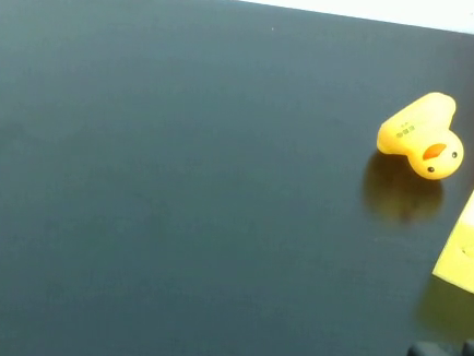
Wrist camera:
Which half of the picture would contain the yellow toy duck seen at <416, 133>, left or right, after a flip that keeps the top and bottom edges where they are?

left

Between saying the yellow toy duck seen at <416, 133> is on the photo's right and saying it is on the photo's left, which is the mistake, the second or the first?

the second

